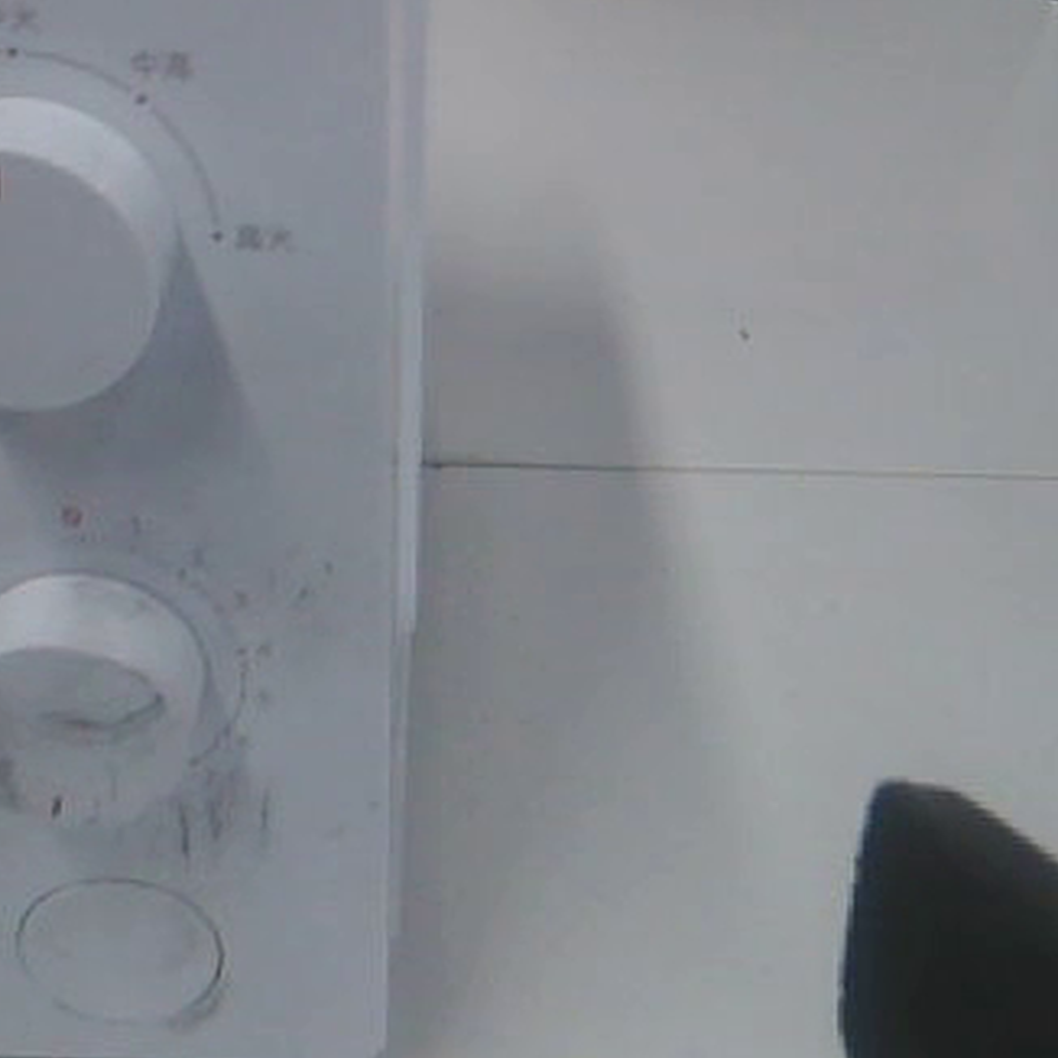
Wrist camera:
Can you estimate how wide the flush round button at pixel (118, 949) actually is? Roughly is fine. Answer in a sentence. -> The span of the flush round button at pixel (118, 949) from edge to edge is 0.04 metres.
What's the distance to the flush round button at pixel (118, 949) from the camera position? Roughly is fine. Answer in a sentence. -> The flush round button at pixel (118, 949) is at a depth of 0.28 metres.
